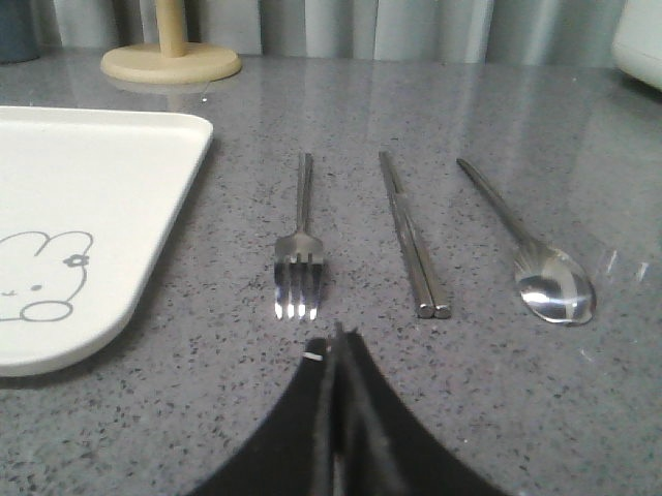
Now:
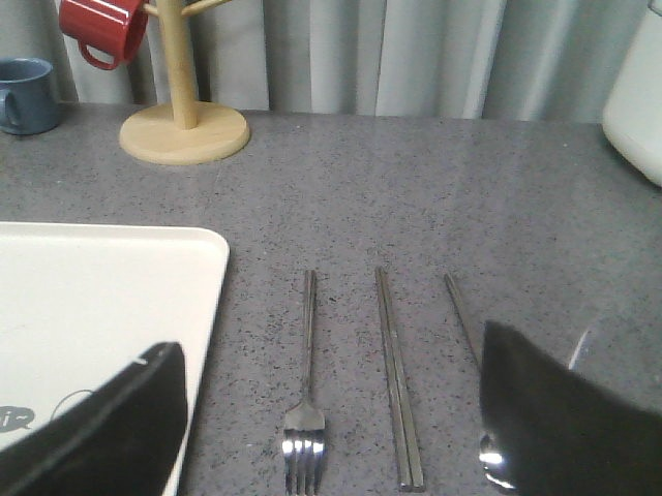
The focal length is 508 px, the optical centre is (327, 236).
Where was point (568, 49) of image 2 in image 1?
out of view
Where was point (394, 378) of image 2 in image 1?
[406, 225]
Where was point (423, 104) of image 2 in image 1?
[423, 48]
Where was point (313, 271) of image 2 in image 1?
[309, 154]
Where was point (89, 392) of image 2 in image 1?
[38, 234]
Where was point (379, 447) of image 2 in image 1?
[390, 283]
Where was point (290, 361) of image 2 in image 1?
[282, 217]
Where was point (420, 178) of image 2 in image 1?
[424, 97]
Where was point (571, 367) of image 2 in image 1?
[614, 223]
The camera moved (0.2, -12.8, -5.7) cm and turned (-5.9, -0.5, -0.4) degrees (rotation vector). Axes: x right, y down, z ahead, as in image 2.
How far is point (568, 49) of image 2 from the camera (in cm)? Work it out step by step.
In image 1: out of view, so can't triangulate
Estimated depth ≈ 64.2 cm
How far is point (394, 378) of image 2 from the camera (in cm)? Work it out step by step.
In image 1: (406, 225)
Lens distortion: small
Corrected for the turn = (406, 225) rotated by (5.9, 0.5, 0.4) degrees = (411, 173)
Disparity in y = 173 − 378 = -205 px
Pixels from centre = 173 − 236 = -63 px
Depth = (focal length × move down − pixels from centre × move ahead) / disparity = (508 × (-12.8) − (-63) × (-5.7)) / (-205) = (-6502.4 − 359.1) / (-205) = -6861.5 / (-205) = 33.5 cm
